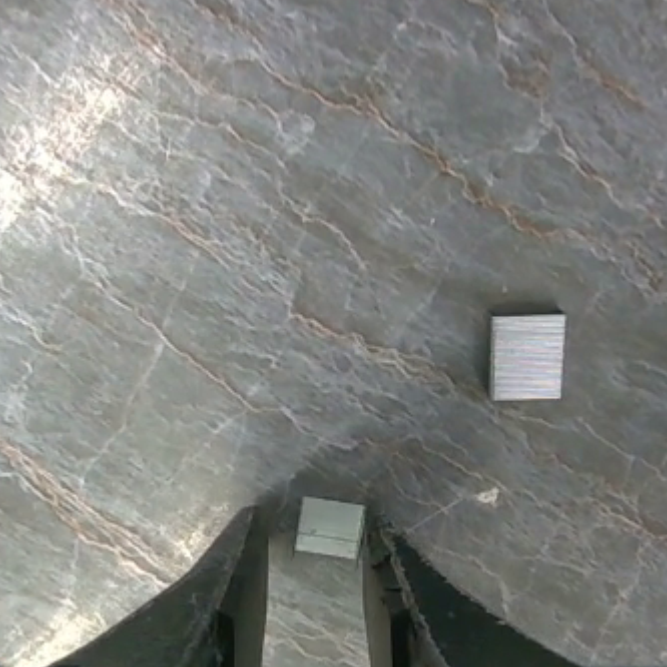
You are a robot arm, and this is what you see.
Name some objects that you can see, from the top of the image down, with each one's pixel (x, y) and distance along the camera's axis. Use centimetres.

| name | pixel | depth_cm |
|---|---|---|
| silver metal block | [525, 351] | 13.4 |
| silver metal block | [327, 527] | 15.3 |

